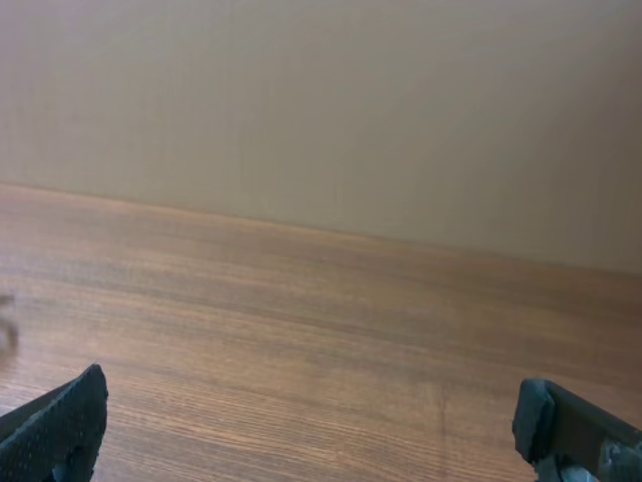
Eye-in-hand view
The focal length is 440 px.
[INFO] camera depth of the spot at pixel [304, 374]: 14.4 inches
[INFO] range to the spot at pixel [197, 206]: 25.9 inches
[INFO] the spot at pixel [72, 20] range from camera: 22.5 inches
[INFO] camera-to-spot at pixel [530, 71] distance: 20.4 inches
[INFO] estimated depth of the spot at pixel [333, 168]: 23.7 inches
